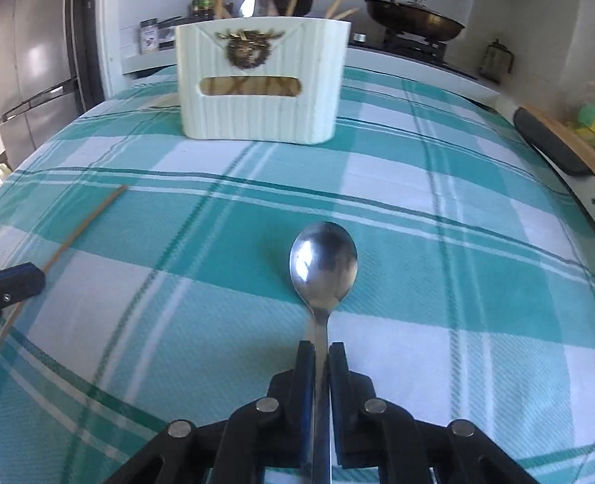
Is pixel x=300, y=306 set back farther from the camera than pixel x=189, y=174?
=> No
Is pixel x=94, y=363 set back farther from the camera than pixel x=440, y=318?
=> No
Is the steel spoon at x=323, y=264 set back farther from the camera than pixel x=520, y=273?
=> No
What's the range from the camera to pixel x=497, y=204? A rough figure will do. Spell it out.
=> Twenty-two centimetres
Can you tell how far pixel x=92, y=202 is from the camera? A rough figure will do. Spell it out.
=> Twenty centimetres
